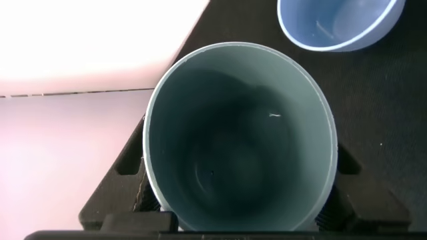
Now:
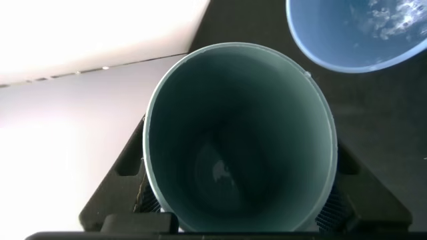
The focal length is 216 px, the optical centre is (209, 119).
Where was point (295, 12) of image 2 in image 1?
[284, 15]
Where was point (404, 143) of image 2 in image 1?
[364, 131]
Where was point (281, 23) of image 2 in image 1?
hidden
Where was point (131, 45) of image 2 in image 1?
[106, 71]
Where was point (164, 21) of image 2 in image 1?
[144, 50]
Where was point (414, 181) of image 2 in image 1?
[377, 162]
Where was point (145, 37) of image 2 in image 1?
[123, 64]
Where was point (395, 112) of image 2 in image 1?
[353, 107]
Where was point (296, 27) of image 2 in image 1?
[286, 25]
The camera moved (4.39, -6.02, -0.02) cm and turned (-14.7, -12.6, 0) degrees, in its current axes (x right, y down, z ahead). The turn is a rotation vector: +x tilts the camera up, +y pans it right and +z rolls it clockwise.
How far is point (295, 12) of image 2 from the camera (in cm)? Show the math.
In image 1: (284, 15)
Lens distortion: small
With the camera's turn undone = (284, 15) rotated by (14.7, 12.6, 0) degrees = (365, -86)
Parallax in y = -86 - 12 = -98 px
Pixels from centre = -86 - 119 = -205 px
Depth = (focal length * move down - pixels from centre * move ahead) / parallax = (216 * (-6.02) - (-205) * (-0.02)) / (-98) = (-1300.32 - 4.1) / (-98) = -1304.42 / (-98) = 13.3 cm
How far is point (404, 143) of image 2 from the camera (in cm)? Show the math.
In image 1: (364, 131)
Lens distortion: small
With the camera's turn undone = (364, 131) rotated by (14.7, 12.6, 0) degrees = (456, 71)
Parallax in y = 71 - 143 = -72 px
Pixels from centre = 71 - 119 = -48 px
Depth = (focal length * move down - pixels from centre * move ahead) / parallax = (216 * (-6.02) - (-48) * (-0.02)) / (-72) = (-1300.32 - 0.96) / (-72) = -1301.28 / (-72) = 18.1 cm
